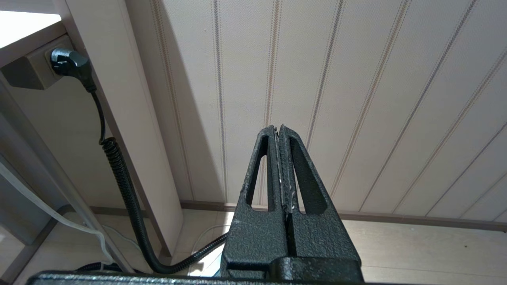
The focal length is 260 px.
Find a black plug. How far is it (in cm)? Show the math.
Position in the image: (71, 64)
Opposite edges: (71, 76), (82, 56)
Span in pixels = sqrt((82 - 71)**2 + (76 - 56)**2) = 23 px
Physical span ~ 3.2 cm
Depth = focal length * physical span / span in pixels = 260 * 3.2 / 23 = 36.2 cm
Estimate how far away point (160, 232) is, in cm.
70.3
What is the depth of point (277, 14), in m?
0.483
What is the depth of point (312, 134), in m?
0.658
